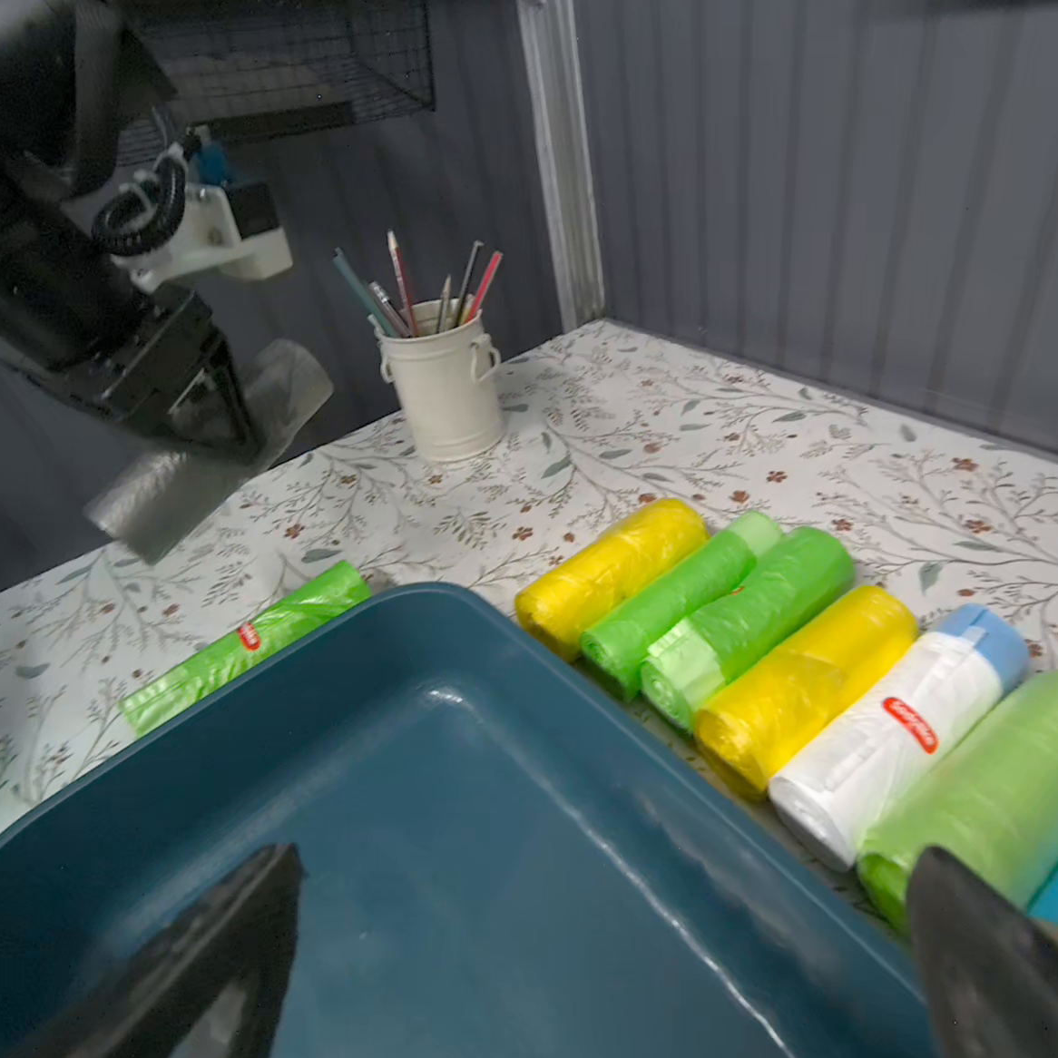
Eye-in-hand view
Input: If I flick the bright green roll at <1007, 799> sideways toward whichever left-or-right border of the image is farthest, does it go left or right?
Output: Left.
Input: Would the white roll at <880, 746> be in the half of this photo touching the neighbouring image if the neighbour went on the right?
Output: Yes.
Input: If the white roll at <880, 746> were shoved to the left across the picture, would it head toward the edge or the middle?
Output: The middle.
